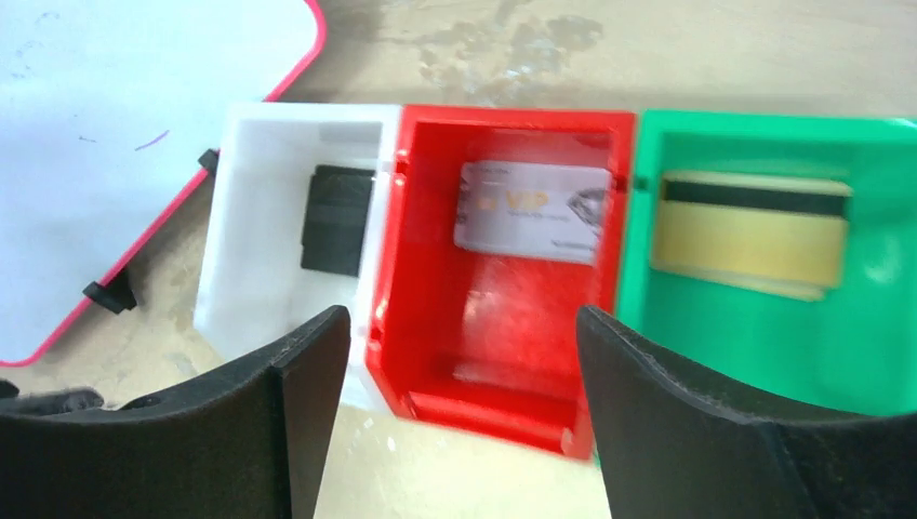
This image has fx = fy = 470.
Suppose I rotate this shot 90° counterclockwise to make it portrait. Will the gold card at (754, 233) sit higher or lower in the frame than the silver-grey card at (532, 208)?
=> higher
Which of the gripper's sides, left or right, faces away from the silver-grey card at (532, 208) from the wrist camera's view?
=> left
